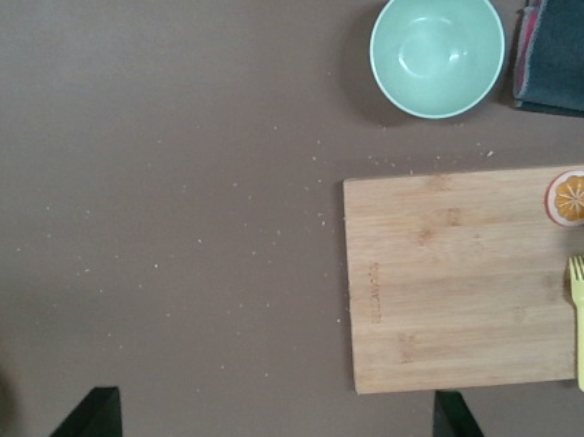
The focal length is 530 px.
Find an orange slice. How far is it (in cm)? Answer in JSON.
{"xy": [575, 197], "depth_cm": 53.2}
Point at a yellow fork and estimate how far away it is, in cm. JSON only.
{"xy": [583, 286], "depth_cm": 54.3}
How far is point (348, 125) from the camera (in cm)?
53.4
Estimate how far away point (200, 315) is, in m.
0.577
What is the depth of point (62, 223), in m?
0.555
